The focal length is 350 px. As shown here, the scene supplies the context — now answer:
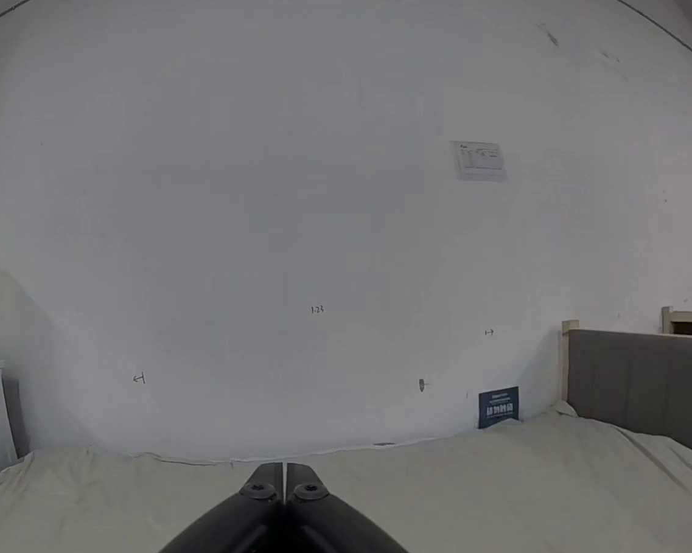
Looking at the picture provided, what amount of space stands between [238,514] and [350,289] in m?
1.080

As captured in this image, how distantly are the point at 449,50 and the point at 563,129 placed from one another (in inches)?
24.54

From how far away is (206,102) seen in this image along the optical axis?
3.785 feet

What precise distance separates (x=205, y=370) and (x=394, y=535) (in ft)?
2.595

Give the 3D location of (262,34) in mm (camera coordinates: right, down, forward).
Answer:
(-304, -1028, 1212)

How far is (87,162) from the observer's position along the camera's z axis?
1071mm

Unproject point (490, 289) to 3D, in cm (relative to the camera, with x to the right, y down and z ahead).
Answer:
(53.1, 4.0, 121.5)

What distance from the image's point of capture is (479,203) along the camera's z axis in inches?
49.10

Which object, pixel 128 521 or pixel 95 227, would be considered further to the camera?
pixel 95 227

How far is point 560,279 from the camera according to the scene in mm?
1264

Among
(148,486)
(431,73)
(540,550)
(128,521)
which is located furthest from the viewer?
(431,73)

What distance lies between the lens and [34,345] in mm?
970

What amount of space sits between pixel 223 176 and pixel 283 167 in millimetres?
211

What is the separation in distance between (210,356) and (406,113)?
1.145 m

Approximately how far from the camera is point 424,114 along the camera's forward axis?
4.132ft

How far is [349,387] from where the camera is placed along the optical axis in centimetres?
110.8

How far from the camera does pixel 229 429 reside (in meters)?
1.037

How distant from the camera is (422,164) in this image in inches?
48.52

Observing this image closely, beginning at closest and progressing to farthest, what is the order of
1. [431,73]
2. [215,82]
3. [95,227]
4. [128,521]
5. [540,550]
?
[540,550] → [128,521] → [95,227] → [215,82] → [431,73]

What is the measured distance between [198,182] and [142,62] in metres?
0.689

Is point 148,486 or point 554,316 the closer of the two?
point 148,486

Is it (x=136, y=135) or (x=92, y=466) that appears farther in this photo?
(x=136, y=135)

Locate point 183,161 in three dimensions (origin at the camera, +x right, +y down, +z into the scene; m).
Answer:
(-0.570, -0.432, 1.121)
